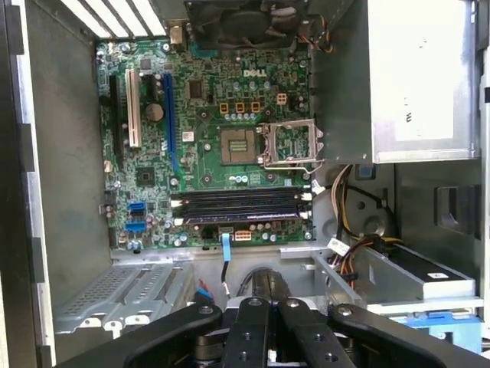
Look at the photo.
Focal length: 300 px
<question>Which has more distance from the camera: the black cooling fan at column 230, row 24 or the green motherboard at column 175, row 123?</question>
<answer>The green motherboard.</answer>
